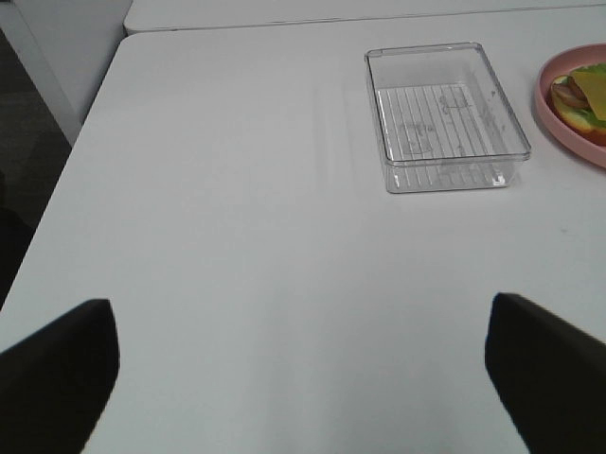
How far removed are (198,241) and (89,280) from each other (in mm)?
100

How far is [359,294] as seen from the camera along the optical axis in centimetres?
39.8

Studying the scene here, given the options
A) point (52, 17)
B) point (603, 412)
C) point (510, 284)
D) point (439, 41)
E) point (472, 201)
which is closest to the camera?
point (603, 412)

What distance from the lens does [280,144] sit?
1.723 ft

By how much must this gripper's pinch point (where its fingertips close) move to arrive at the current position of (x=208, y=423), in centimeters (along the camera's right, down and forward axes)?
(-6.6, 12.4, 21.7)

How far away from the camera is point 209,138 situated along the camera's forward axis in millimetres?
537

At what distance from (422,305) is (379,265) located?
51 millimetres

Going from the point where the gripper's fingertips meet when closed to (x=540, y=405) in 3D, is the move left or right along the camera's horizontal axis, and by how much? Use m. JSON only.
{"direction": "right", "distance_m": 0.050}

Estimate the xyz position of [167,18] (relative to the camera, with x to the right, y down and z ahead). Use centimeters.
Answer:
(-20.5, -28.7, 72.0)

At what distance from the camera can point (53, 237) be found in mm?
456

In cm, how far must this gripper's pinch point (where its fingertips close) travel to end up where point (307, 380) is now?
25.3

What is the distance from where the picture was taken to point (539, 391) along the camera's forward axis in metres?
0.099

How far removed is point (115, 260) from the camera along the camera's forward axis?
0.434 metres

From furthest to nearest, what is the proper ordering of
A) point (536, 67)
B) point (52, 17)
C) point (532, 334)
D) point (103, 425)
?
point (536, 67) > point (52, 17) > point (103, 425) > point (532, 334)

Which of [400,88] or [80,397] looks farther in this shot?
[400,88]

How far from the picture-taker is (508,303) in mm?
111

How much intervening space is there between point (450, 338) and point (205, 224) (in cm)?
24.3

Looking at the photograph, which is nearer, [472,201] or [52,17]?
[472,201]

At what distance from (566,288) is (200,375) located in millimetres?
306

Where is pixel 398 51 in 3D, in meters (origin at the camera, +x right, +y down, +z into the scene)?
(0.112, -0.178, 0.542)

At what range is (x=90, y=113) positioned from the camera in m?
0.580

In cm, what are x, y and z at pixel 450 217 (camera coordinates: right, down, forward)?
(14.2, 1.1, 44.7)

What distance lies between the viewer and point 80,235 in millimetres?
456

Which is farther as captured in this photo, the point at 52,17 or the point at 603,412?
the point at 52,17

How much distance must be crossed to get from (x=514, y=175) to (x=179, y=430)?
36.8 cm

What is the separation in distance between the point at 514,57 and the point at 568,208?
25.2 centimetres

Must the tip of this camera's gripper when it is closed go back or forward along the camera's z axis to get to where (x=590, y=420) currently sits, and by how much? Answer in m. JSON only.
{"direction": "back", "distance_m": 0.038}
